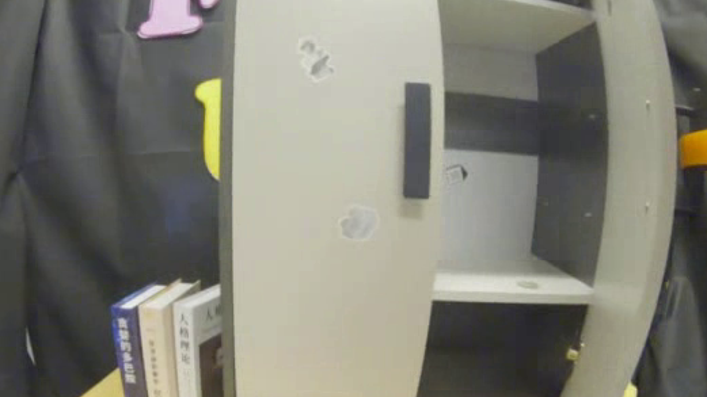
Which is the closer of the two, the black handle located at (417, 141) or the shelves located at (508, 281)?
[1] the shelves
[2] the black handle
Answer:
2
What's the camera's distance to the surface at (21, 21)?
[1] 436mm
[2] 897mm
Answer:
2
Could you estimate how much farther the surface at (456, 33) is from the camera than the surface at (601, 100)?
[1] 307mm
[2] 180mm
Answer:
2
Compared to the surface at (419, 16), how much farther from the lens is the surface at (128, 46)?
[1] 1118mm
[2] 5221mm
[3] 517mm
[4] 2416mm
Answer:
3
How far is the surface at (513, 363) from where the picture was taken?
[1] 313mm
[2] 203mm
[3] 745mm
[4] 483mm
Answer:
3
